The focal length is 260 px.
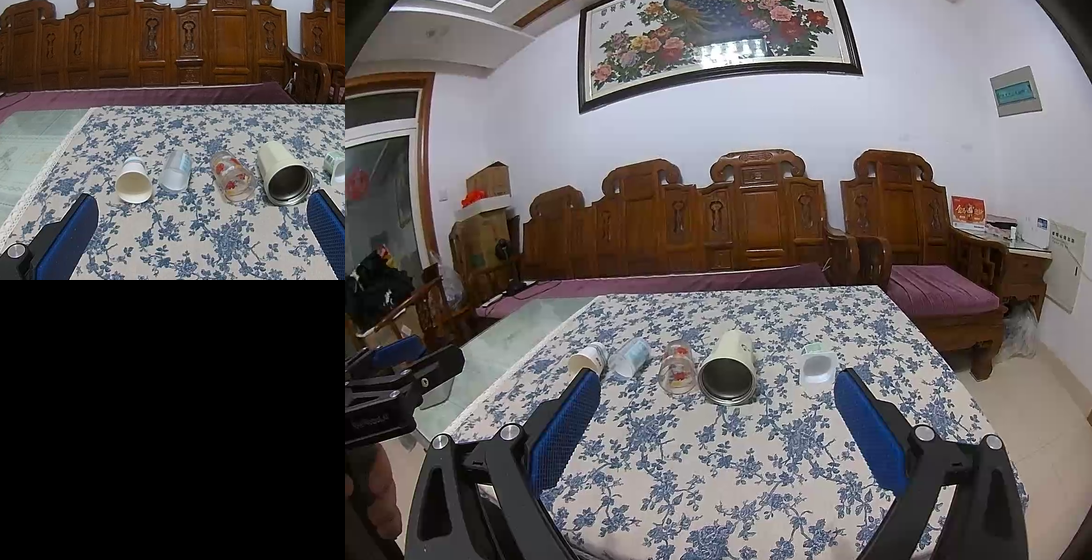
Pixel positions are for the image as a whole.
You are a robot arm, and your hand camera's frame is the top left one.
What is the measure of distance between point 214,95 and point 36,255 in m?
1.312

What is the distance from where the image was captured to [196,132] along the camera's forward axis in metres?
0.752

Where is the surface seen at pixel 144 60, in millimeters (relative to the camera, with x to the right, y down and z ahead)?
(-179, -474, 1537)

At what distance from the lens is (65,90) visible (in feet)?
5.194

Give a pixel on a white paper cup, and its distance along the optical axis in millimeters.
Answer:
[134,182], 489 millimeters

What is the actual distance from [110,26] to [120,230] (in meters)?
1.397

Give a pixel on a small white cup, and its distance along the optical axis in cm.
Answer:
(339, 168), 48.1 cm

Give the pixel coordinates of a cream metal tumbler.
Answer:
(283, 173)

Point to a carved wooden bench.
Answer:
[140, 52]

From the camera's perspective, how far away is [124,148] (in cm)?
69.2

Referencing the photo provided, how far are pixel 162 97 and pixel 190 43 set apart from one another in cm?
39.7

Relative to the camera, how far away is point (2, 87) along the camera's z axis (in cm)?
167.5

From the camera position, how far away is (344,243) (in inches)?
2.89

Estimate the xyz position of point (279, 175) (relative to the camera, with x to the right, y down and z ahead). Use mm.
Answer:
(207, 71, 480)

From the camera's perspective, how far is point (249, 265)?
0.356 metres

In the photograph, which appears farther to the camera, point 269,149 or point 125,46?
point 125,46

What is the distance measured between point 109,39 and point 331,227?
1648 mm

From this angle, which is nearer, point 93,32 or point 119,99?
point 119,99

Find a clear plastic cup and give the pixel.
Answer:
(176, 171)

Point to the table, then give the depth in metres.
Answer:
[204, 279], 0.342 metres

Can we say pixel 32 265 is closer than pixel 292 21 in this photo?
Yes

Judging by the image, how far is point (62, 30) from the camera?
5.043ft

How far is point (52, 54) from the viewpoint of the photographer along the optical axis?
1.583 metres
